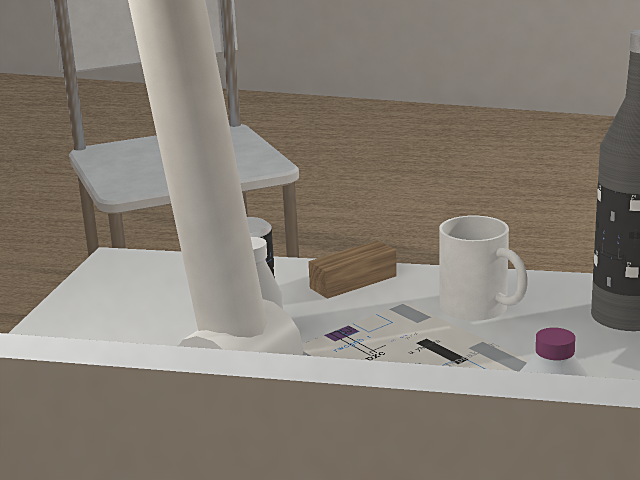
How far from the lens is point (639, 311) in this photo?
1.14 m

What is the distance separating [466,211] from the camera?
3.40m

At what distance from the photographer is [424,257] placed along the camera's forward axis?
308.8cm

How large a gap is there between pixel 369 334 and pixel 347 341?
27 millimetres

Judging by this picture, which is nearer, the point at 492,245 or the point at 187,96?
the point at 187,96

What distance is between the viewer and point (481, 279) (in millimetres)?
1171

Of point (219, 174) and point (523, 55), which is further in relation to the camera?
point (523, 55)

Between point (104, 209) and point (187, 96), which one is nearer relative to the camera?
point (187, 96)

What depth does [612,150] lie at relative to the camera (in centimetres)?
109.7

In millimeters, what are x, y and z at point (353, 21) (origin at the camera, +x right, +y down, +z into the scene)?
(136, -885, 4533)

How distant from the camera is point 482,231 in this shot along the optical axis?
48.14 inches

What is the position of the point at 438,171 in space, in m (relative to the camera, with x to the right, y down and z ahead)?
(0.397, -0.229, 3.749)

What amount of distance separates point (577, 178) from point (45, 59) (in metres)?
2.73

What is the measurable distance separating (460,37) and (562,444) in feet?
13.40

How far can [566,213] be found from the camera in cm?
334.4

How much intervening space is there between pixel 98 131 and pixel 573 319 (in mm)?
3421

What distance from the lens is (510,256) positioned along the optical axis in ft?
3.78
